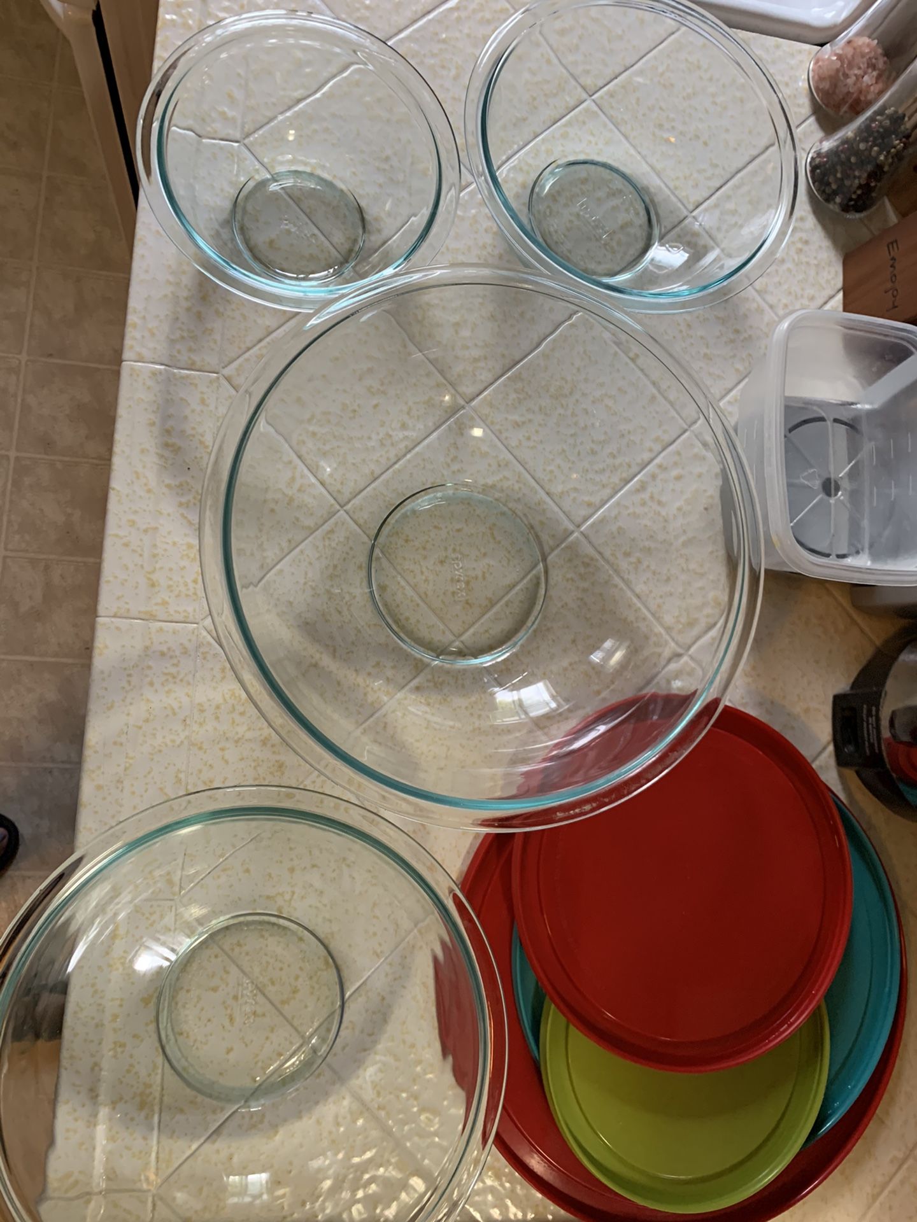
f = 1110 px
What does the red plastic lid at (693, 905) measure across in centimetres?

19.5

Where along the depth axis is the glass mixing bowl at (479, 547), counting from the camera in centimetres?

65.0

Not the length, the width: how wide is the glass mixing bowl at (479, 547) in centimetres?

30.7

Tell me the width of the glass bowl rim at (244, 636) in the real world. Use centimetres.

29.1

